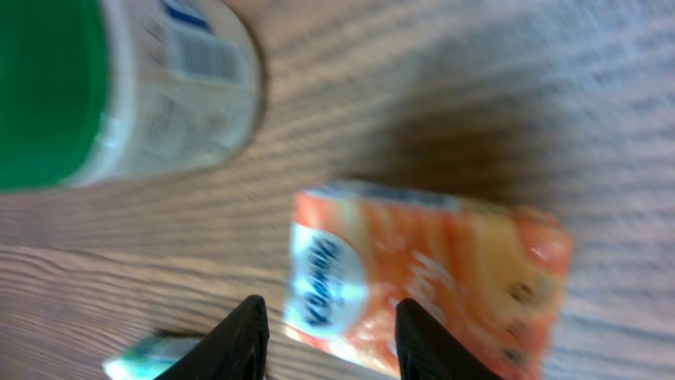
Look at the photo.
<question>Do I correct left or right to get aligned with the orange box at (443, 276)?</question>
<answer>right</answer>
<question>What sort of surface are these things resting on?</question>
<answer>They are resting on a brownish surface with a streaky wood-grain look.</answer>
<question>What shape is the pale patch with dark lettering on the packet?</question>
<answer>It is rounded, like a circle or an oval.</answer>
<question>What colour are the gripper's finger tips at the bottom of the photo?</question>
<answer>Black.</answer>
